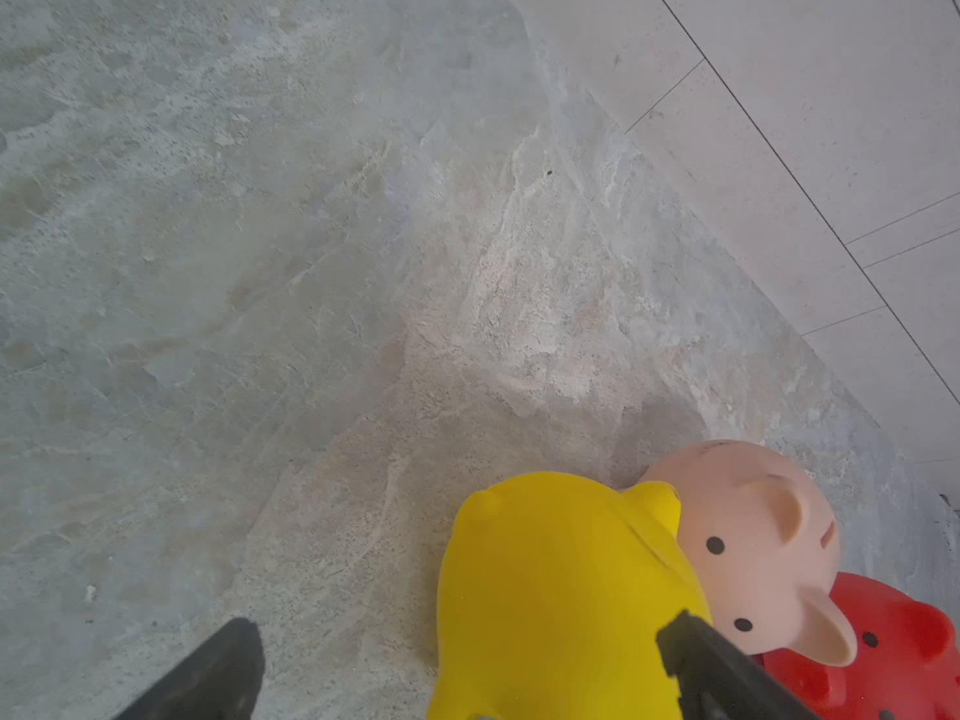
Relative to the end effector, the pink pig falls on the right.
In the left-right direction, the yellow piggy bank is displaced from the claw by three centimetres to the right.
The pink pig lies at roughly twenty centimetres from the camera.
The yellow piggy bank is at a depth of fifteen centimetres.
